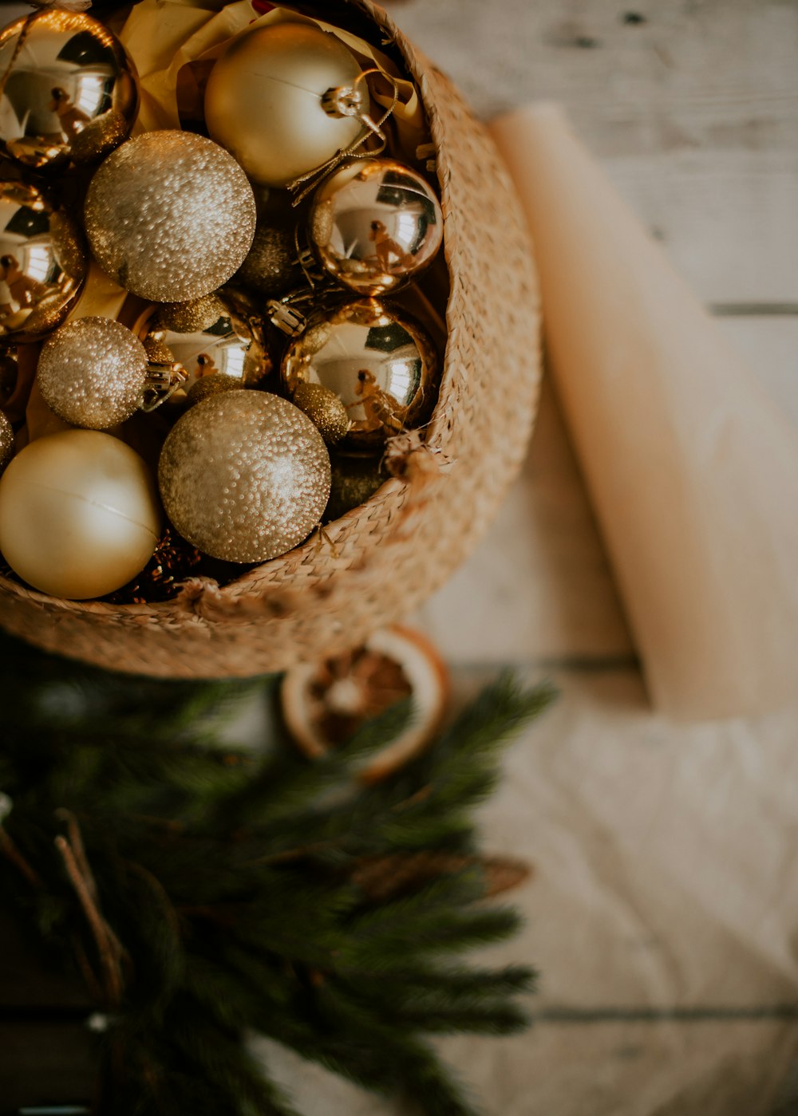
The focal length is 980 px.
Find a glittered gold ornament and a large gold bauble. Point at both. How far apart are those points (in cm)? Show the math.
Glittered gold ornament: pixel (170, 215), depth ≈ 33.9 cm
Large gold bauble: pixel (243, 477), depth ≈ 33.5 cm
Gap across the image ≈ 9.5 cm
Depth gap = 33.9 - 33.5 = 0.4 cm
Distance = √(gap across the image² + depth gap²) = √(9.5² + 0.4²) = 9.5 cm
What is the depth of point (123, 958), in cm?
46.7
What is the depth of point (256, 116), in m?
0.353
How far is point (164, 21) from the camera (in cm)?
38.0
